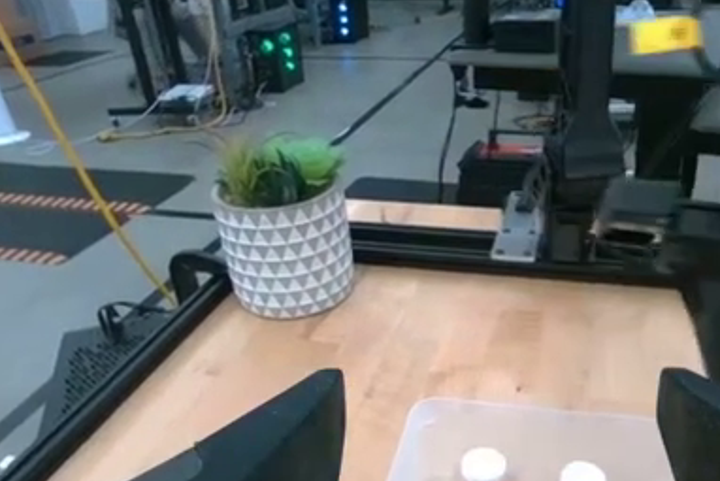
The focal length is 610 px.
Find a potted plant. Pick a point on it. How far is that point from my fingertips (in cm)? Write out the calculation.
Where the fingertips would meet: at (506, 398), depth ≈ 11.0 cm
Potted plant: at (279, 195), depth ≈ 57.1 cm
Forward = object depth - fingertip depth = 57.1 - 11.0 = 46.1 cm
Right of the fingertips ≈ -16.9 cm
Down from the fingertips ≈ -11.0 cm
Straight-line distance = sqrt(forward^2 + right^2 + down^2) = sqrt(46.1^2 + (-16.9)^2 + (-11.0)^2) = 50.3 cm
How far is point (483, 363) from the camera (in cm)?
56.0
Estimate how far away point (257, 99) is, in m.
4.554
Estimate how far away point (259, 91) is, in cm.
469.3
